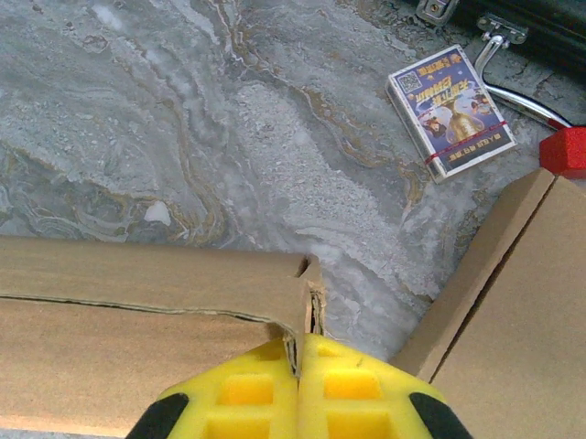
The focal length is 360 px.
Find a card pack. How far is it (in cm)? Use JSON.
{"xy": [450, 111], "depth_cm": 25.9}
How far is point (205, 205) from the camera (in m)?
0.279
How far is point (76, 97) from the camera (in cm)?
29.7
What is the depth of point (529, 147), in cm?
27.1
